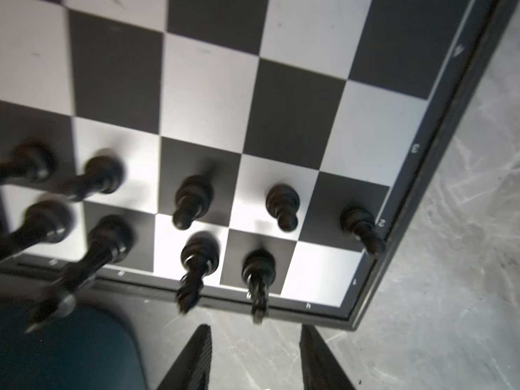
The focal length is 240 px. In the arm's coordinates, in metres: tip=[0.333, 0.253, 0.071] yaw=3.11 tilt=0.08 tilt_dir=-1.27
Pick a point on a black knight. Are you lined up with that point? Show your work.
Black knight: at (258, 275)
Spot straight below the gripper: (253, 317)
Offset right in the image ≈ 0.002 m
Offset up in the image ≈ 0.006 m
Image right, in the arm's axes = (cos(yaw), sin(yaw)) = (cos(3.11), sin(3.11)) = (-1.000, 0.032)
Image up, in the arm's axes = (-sin(yaw), cos(yaw)) = (-0.032, -1.000)
Move = offset right × image right + offset up × image up = 0.002 × (-1.000, 0.032) + 0.006 × (-0.032, -1.000) = (-0.002, -0.006) m
New position = tip + move = (0.333, 0.253) + (-0.002, -0.006) = (0.331, 0.247) m
Length of the move = √((-0.002)² + (-0.006)²) = 0.006 m
Lined up (within 0.02 m)? 0.006 < 0.02, so yes
